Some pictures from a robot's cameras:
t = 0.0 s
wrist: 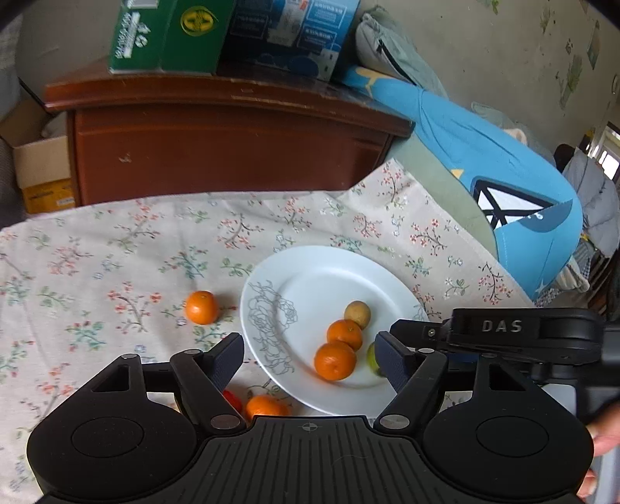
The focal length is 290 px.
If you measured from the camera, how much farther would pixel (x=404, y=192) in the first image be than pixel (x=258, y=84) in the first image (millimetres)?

159 millimeters

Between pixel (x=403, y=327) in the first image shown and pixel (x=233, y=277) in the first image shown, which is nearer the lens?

pixel (x=403, y=327) in the first image shown

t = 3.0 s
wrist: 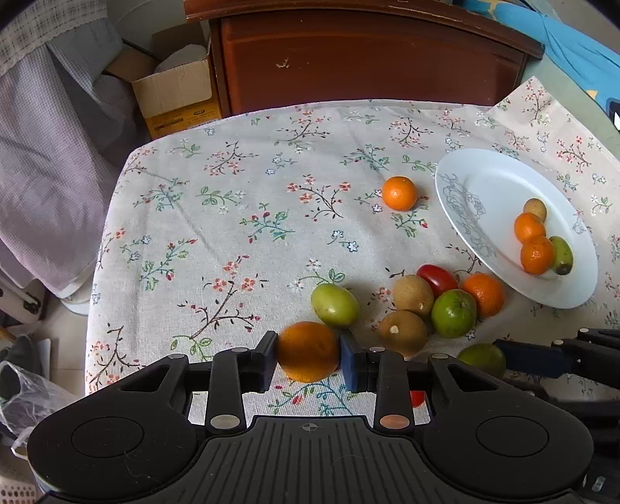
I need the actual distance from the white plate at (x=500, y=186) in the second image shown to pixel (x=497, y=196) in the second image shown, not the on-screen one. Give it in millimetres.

22 millimeters

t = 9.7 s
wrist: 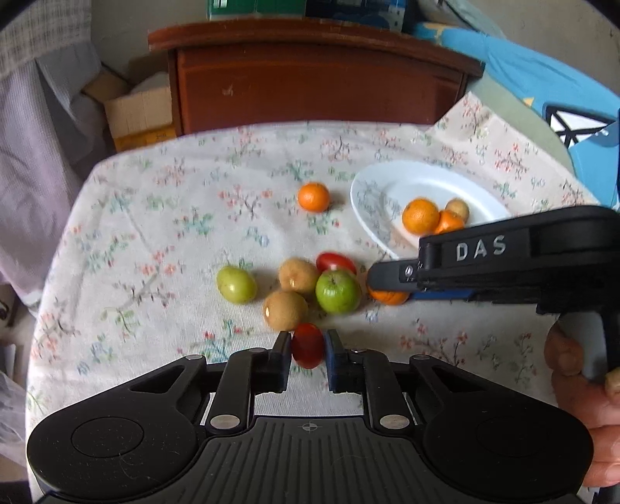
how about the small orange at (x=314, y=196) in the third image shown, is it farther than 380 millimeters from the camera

no

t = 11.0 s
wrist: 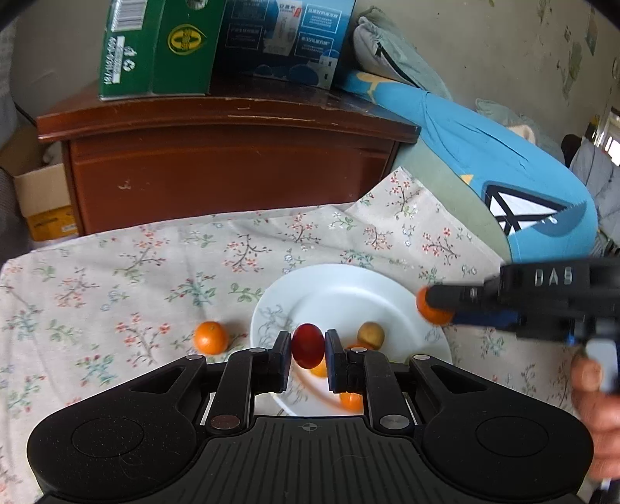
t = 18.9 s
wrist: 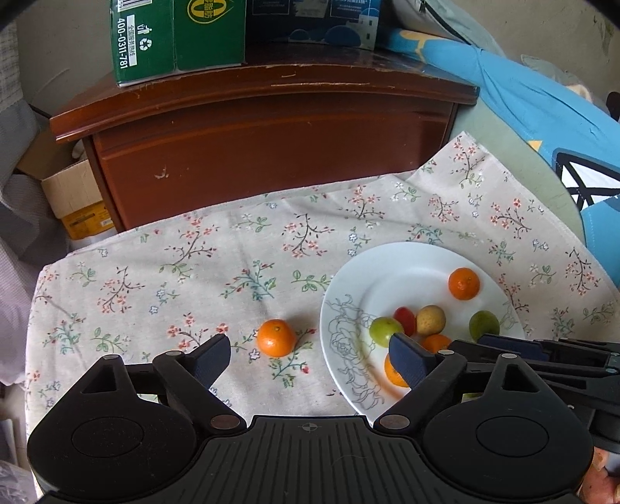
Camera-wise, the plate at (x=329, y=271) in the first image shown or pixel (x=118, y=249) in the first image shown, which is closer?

pixel (x=118, y=249) in the first image shown

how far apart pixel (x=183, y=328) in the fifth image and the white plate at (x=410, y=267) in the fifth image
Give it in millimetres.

223 millimeters

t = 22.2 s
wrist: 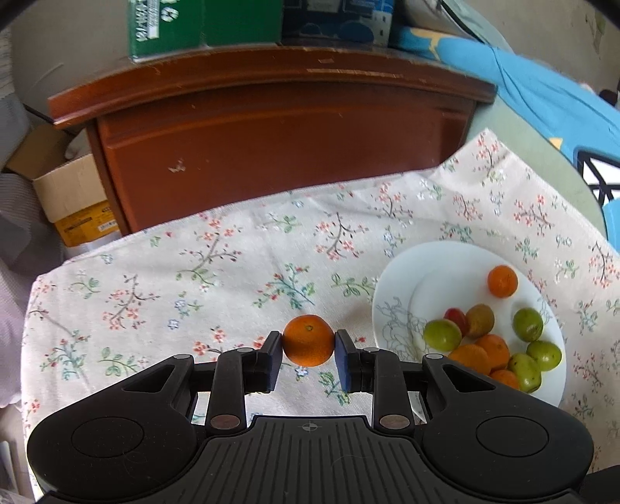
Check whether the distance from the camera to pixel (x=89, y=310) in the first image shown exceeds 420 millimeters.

no

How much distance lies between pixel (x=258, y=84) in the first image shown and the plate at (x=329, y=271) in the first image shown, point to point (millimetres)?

224 millimeters

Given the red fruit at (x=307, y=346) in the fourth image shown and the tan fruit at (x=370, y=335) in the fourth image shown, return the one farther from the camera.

the tan fruit

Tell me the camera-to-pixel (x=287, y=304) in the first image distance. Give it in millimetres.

279 millimeters

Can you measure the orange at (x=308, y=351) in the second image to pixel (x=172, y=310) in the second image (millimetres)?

104 millimeters

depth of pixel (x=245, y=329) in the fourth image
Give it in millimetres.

260 millimeters

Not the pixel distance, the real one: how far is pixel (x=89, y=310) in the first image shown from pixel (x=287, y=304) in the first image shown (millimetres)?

192 millimeters

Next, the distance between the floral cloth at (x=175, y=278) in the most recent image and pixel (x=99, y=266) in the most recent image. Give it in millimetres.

89 millimeters

